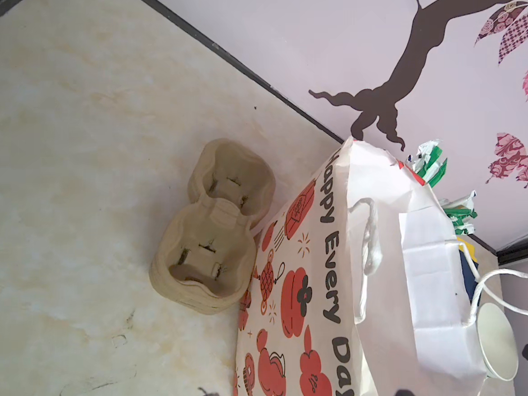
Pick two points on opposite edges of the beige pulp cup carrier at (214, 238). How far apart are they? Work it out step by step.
Real size ≈ 21.8 cm
Edge pixels: (185, 306), (253, 152)
Size in pixels = √((253 - 185)² + (306 - 152)²) = 168 px
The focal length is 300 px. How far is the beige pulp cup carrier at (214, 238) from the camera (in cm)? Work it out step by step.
Depth = focal length × real size / size in pixels = 300 × 21.8 / 168 = 38.9 cm
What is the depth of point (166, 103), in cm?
46.8
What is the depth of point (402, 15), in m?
0.503
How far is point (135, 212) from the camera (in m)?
0.392
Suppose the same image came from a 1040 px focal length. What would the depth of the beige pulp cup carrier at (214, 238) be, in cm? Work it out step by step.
Depth = focal length × real size / size in pixels = 1040 × 21.8 / 168 = 135.0 cm
